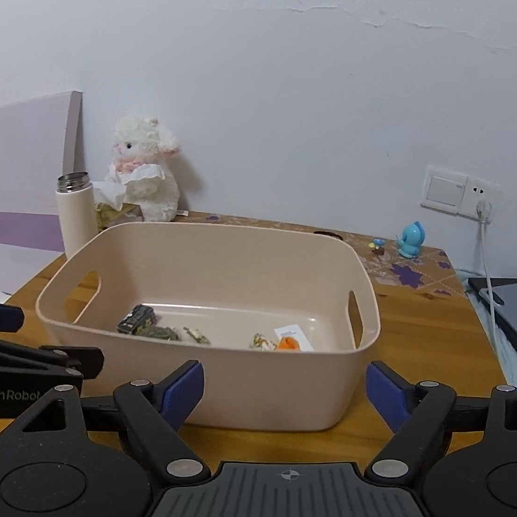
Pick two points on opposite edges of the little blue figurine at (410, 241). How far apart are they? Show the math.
True size ≈ 7.4 cm
Endpoints: (404, 257), (418, 221)
Apparent size = √((418 − 404)² + (257 − 221)²) = 39 px
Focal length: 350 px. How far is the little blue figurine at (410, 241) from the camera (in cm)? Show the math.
Distance from the camera = focal length × true size / apparent size = 350 × 7.4 / 39 = 66.4 cm
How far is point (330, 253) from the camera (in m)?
0.405
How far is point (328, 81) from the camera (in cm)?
57.6
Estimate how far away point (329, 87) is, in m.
0.583
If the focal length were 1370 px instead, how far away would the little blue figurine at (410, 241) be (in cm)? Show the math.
Distance from the camera = focal length × true size / apparent size = 1370 × 7.4 / 39 = 259.9 cm
